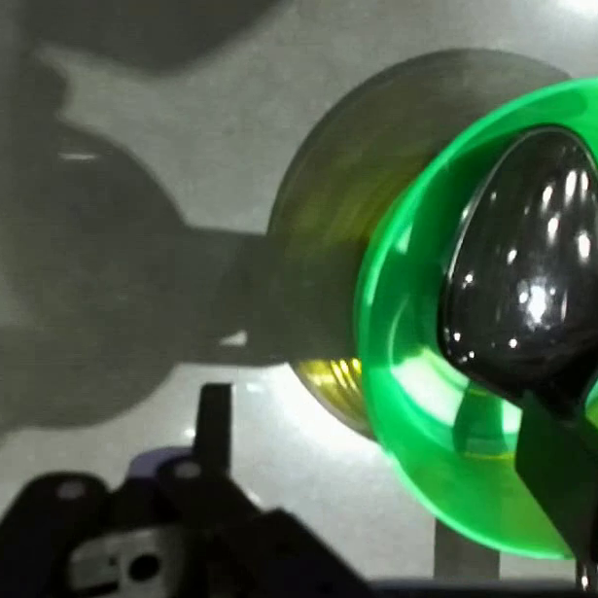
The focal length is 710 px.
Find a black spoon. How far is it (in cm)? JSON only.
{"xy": [531, 299], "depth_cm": 17.5}
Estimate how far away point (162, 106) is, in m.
0.195
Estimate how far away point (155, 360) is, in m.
0.209
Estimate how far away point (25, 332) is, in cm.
20.3
